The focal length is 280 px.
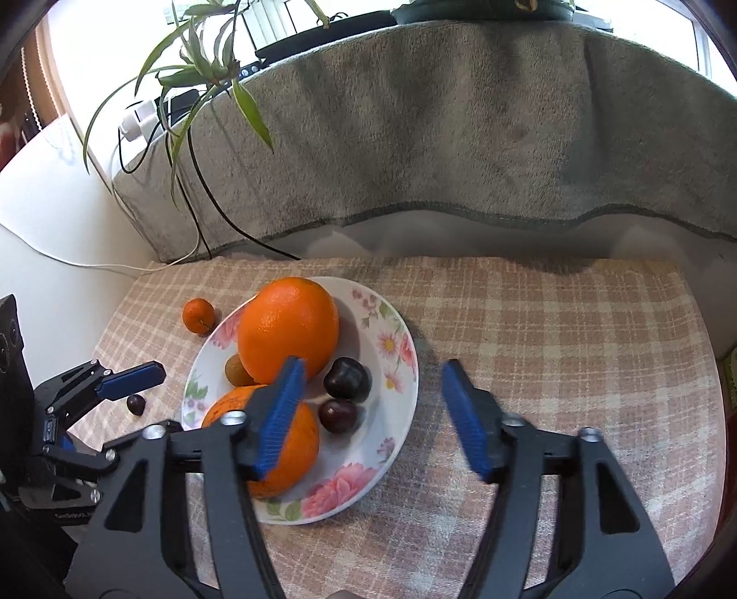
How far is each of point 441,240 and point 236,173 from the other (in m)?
0.222

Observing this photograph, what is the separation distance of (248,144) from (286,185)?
0.189 ft

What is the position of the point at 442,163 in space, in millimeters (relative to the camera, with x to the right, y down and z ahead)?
(54, -95, 192)

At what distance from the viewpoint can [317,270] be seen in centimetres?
28.3

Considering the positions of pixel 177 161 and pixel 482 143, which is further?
pixel 177 161

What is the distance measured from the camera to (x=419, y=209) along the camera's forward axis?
0.244m

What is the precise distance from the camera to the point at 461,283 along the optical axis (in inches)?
8.75

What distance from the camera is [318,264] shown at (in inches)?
11.45

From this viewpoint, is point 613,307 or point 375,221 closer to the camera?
point 613,307

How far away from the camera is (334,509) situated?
0.352 feet

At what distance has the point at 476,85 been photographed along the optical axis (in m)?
0.137

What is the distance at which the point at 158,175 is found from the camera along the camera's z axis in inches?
11.05

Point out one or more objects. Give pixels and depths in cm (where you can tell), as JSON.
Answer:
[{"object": "floral plate", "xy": [401, 369], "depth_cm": 15.6}, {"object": "small dark fruit", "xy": [136, 404]}, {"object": "mandarin", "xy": [198, 314], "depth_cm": 25.2}]

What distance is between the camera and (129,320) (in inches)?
13.61

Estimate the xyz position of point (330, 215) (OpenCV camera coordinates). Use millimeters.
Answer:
(-39, -74, 271)

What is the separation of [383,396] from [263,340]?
0.253ft

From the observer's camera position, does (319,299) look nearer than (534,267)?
Yes

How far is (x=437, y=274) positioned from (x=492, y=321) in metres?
0.065
